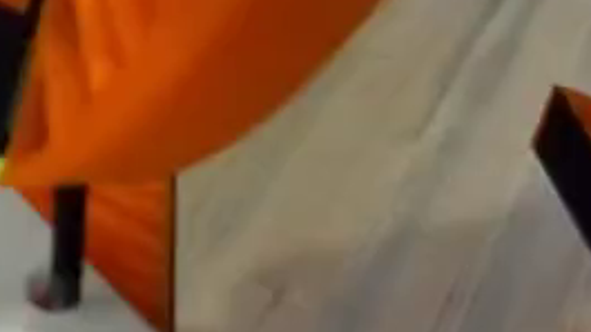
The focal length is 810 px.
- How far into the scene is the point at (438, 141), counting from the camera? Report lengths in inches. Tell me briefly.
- Seen from the camera, the point at (438, 141) lies at a depth of 18.0 inches.
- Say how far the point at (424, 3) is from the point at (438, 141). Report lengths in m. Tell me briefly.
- The distance separating the point at (424, 3) and the point at (438, 141) is roughly 0.145 meters.
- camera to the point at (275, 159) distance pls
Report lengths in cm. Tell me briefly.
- Relative to the camera, the point at (275, 159) sits at a depth of 42.8 centimeters.
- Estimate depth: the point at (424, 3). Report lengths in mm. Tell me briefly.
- The estimated depth of the point at (424, 3) from the camera is 565 millimeters.
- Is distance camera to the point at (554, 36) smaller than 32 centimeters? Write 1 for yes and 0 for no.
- 0
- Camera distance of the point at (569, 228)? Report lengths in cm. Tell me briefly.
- The distance from the camera to the point at (569, 228) is 42.3 centimeters.
